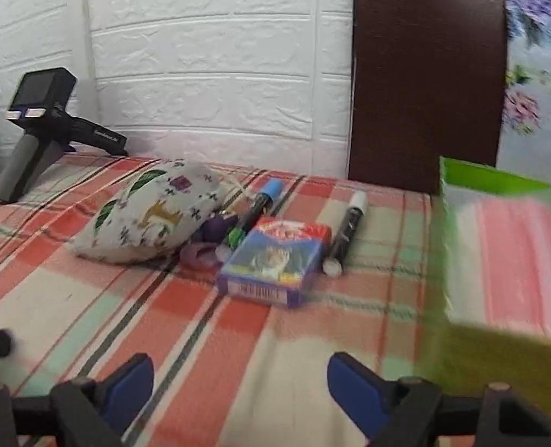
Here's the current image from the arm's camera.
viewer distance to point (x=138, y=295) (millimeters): 247
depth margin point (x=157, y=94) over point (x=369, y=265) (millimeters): 231
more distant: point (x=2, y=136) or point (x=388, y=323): point (x=2, y=136)
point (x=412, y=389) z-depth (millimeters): 88
